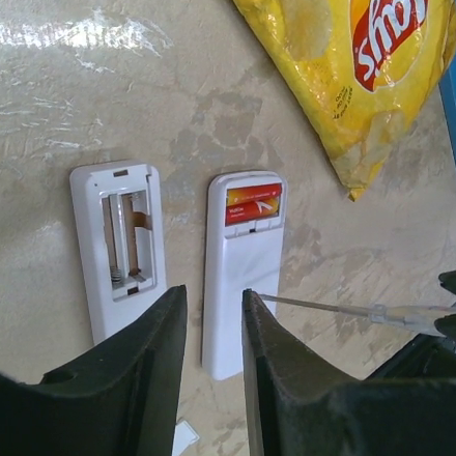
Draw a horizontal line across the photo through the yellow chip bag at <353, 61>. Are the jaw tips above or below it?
Below
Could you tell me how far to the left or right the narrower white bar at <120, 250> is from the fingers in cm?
Left 4.7 cm
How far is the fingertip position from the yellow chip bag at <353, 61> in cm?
About 19.0 cm
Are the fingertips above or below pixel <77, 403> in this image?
Above
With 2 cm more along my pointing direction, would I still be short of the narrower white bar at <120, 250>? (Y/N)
Y
